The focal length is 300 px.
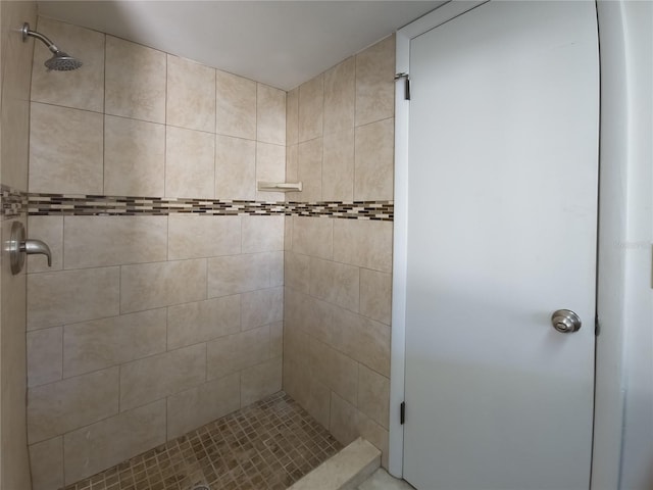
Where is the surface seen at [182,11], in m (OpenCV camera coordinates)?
(-0.61, -0.98, 1.27)

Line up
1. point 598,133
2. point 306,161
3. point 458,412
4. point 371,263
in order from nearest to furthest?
point 598,133
point 458,412
point 371,263
point 306,161

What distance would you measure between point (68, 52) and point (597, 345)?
2301 mm

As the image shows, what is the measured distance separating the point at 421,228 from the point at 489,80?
0.59 metres

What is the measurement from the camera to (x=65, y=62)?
3.49 feet

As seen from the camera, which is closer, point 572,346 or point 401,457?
point 572,346

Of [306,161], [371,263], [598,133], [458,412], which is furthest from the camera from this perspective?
[306,161]

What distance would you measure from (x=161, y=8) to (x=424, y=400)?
1999 mm

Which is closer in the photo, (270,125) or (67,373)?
(67,373)

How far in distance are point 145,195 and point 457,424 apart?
1787 millimetres

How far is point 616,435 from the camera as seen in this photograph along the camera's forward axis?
848 mm

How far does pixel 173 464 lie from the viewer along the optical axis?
1531mm

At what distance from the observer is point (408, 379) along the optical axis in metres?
1.38

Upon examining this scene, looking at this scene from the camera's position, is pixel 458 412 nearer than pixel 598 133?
No

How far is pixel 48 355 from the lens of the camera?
133 centimetres

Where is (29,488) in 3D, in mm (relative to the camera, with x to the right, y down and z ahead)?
(-1227, 1004, 1239)

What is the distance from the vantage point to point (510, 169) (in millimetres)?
1029

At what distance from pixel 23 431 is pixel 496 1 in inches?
94.7

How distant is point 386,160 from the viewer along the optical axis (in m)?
1.42

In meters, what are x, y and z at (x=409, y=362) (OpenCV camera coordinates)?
(0.38, 0.54, 1.37)

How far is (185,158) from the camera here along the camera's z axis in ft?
5.45

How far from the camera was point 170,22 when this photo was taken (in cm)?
134

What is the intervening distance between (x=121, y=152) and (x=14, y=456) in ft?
4.06
